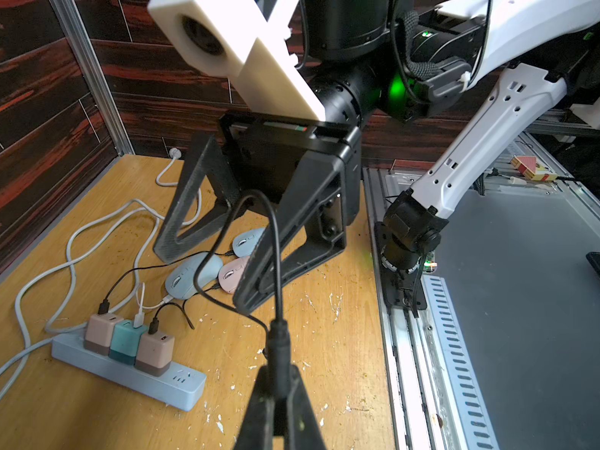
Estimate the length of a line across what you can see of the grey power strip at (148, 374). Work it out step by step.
Physical size ≈ 22.7 cm
Edge pixels: (54, 336), (201, 395)
Size in pixels = sqrt((201 - 54)^2 + (395 - 336)^2) = 158 px
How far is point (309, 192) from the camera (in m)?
0.136
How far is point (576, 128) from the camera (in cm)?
72.2
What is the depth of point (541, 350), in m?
0.415
